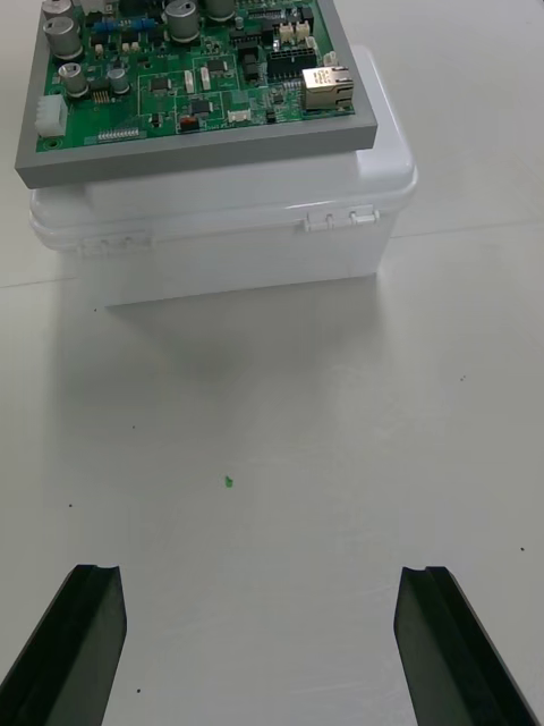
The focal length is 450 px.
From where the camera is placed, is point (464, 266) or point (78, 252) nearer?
point (78, 252)

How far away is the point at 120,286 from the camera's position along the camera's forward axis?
13.60 inches

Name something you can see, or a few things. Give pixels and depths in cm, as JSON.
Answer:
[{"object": "board", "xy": [192, 79], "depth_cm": 24.9}]

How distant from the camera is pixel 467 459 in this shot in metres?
0.315

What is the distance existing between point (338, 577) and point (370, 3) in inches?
26.13

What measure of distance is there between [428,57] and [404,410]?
0.440 metres

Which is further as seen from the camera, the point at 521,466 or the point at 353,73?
the point at 521,466

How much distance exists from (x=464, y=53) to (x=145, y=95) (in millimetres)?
452

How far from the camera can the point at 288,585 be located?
0.285 meters

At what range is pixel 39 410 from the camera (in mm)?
339

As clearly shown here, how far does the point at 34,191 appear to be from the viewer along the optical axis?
0.269 meters

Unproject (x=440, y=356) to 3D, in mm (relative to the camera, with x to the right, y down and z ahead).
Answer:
(138, -6, 351)

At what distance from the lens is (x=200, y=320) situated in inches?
14.60

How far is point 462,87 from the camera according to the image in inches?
19.24

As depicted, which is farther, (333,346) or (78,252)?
(333,346)

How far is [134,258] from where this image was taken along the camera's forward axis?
1.026 feet

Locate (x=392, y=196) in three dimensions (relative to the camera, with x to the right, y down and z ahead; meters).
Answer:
(0.081, -0.107, 0.284)

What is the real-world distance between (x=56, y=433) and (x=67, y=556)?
0.088 meters
